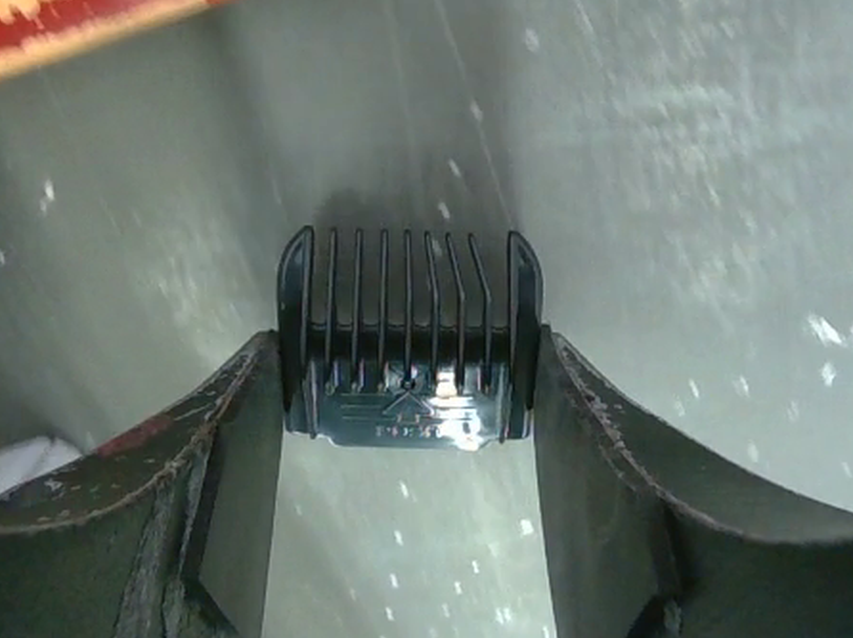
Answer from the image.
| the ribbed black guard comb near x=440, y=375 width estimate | 48 millimeters |
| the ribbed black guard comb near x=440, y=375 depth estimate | 139 millimeters |
